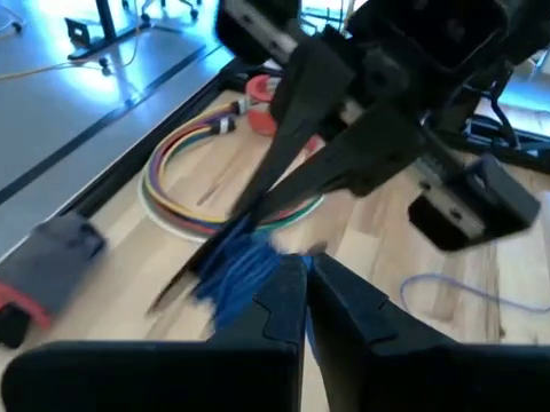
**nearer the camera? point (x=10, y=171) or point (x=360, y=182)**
The nearer to the camera, of point (x=10, y=171) and point (x=360, y=182), is point (x=360, y=182).

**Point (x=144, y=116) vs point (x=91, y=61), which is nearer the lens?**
When point (x=144, y=116) and point (x=91, y=61) are compared by distance to the camera, the closer is point (x=144, y=116).

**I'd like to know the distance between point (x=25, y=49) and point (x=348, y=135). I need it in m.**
The straight-line distance between point (x=25, y=49) and point (x=348, y=135) is 3.41 m.

